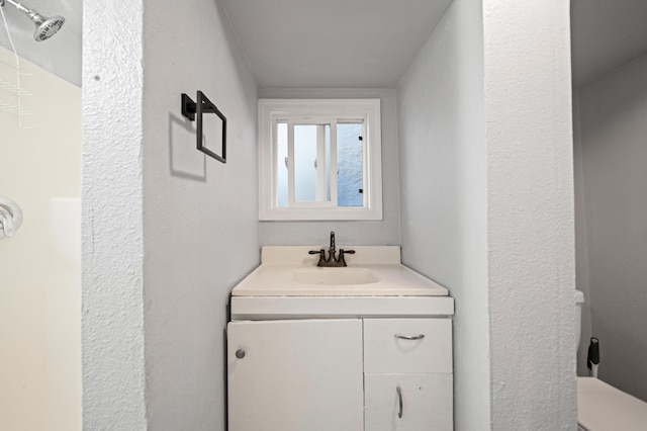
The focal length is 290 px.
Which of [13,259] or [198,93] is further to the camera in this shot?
[13,259]

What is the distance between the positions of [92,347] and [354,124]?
183cm

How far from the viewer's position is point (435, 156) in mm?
1247

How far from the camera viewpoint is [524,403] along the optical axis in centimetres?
81

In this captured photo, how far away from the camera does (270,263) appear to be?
5.96 feet

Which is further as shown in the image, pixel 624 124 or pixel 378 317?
pixel 624 124

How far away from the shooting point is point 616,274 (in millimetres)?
1688

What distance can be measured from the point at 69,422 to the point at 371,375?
146 centimetres

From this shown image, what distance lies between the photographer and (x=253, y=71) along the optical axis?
1.62m

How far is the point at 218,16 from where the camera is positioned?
1.06m

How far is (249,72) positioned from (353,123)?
0.73m

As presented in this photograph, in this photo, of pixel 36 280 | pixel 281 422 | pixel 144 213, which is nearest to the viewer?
pixel 144 213

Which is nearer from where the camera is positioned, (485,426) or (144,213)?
(144,213)

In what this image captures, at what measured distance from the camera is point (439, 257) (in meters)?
1.23

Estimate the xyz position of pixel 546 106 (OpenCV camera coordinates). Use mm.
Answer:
(629, -307, 806)

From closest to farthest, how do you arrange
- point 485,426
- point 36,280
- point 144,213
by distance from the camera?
point 144,213 → point 485,426 → point 36,280

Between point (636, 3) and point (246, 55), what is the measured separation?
1707 millimetres

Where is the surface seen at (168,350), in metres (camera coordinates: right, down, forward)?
(-0.37, 0.32, 0.68)

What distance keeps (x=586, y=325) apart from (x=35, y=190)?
313 centimetres

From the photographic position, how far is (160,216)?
0.65 meters

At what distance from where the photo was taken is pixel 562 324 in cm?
81

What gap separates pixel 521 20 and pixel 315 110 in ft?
3.96

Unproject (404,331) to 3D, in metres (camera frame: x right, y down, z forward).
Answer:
(0.31, 0.45, 1.10)
